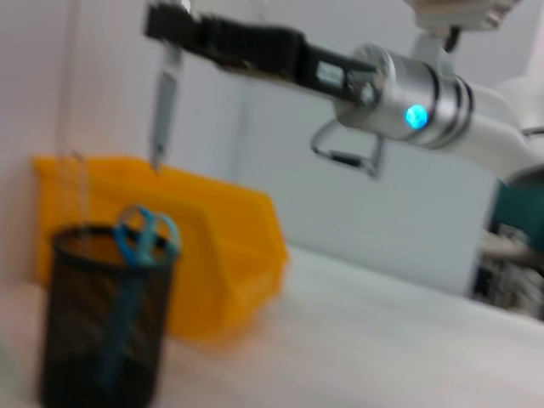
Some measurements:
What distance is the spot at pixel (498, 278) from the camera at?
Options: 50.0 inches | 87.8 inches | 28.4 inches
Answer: 87.8 inches
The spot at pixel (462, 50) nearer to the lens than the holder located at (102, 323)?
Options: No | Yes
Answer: No
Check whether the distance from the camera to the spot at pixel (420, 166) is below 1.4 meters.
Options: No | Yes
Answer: Yes
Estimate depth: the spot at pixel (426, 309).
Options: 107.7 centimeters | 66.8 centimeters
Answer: 66.8 centimeters
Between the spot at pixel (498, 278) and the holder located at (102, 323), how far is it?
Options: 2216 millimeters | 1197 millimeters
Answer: 2216 millimeters
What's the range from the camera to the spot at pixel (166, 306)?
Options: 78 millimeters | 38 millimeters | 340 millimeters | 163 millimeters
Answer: 340 millimeters
